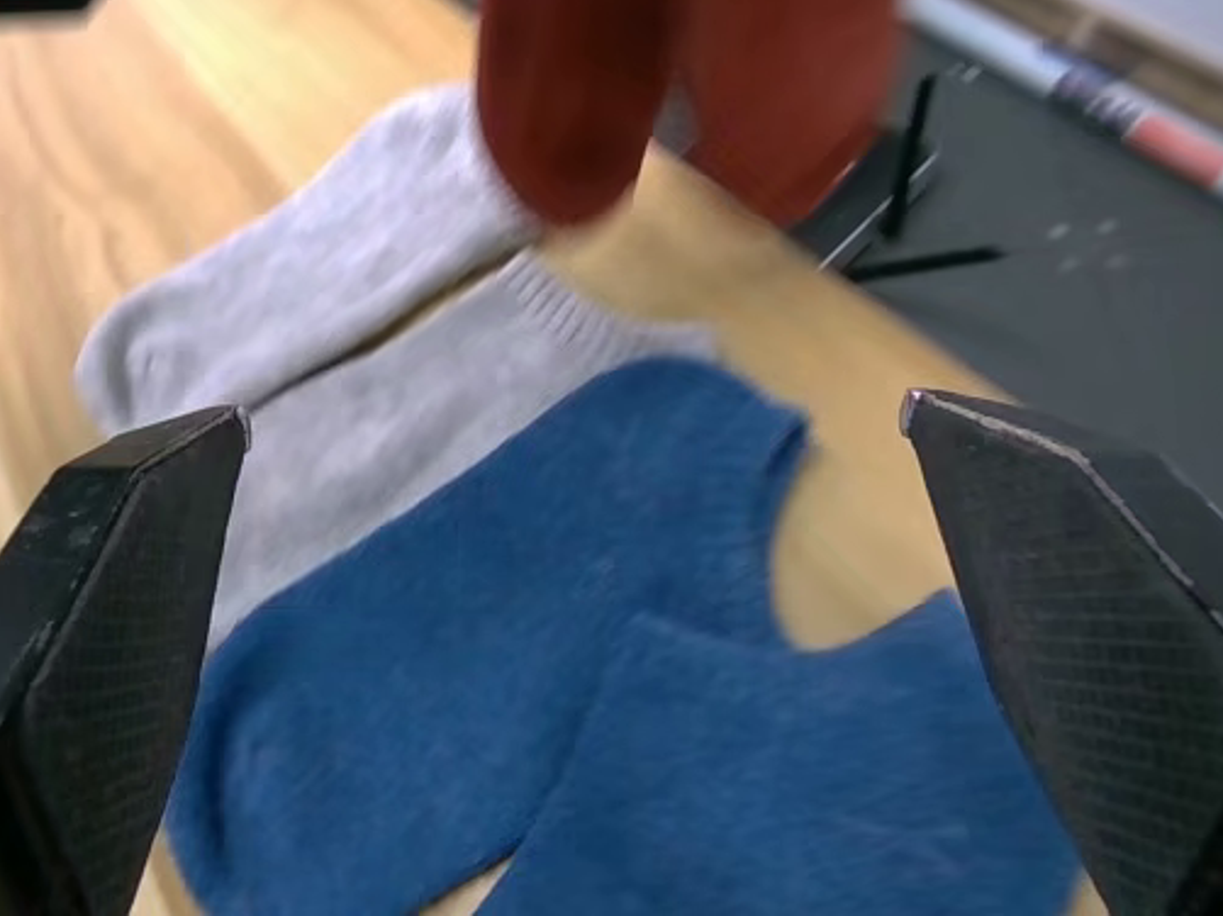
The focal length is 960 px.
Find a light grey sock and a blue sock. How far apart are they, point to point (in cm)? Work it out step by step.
Light grey sock: at (408, 210), depth ~ 33.8 cm
Blue sock: at (391, 715), depth ~ 23.9 cm
Difference across the image ~ 13.9 cm
Depth difference = 33.8 - 23.9 = 9.9 cm
Straight-line distance = sqrt(difference across the image**2 + depth difference**2) = sqrt(13.9**2 + 9.9**2) = 17.1 cm
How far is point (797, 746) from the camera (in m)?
0.21
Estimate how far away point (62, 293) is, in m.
0.36
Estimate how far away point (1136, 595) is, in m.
0.07
